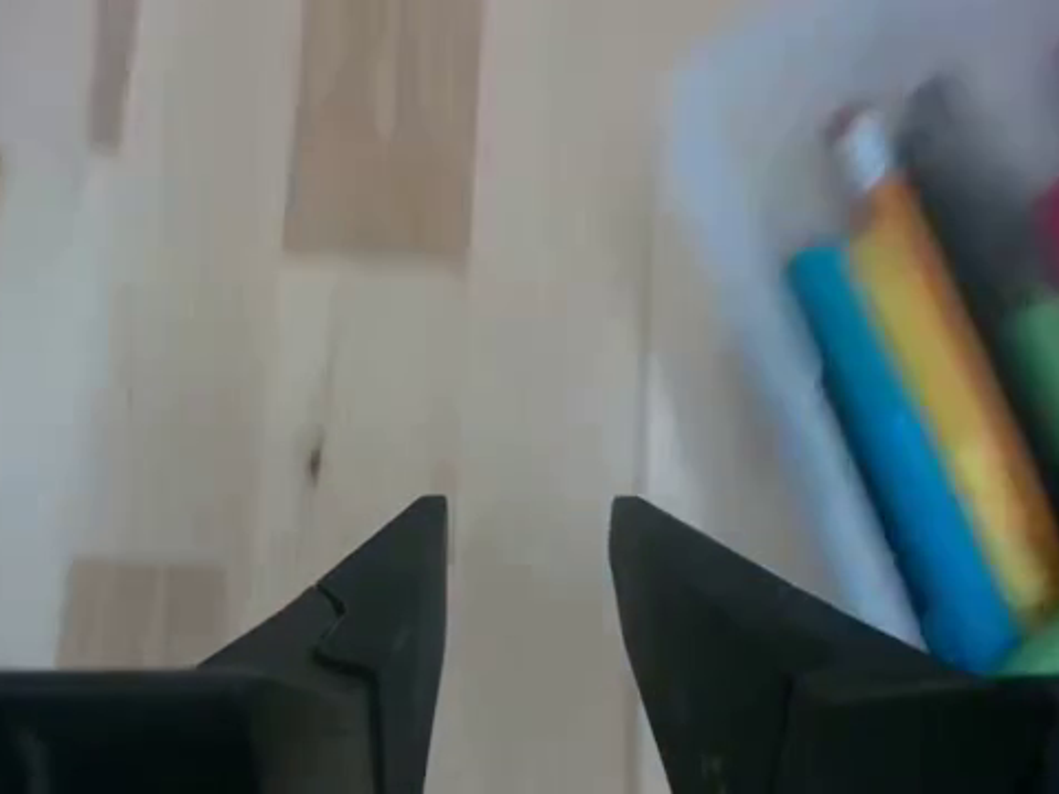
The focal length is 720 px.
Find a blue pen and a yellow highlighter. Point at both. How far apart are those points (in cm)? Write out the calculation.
Blue pen: pixel (958, 603), depth ≈ 15.2 cm
Yellow highlighter: pixel (899, 267), depth ≈ 16.8 cm
Gap across the image ≈ 7.5 cm
Depth gap = 16.8 − 15.2 = 1.6 cm
Total distance = √(gap across the image² + depth gap²) = √(7.5² + 1.6²) = 7.7 cm
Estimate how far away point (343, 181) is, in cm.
17.7
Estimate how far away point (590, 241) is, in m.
0.17
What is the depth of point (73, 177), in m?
0.18
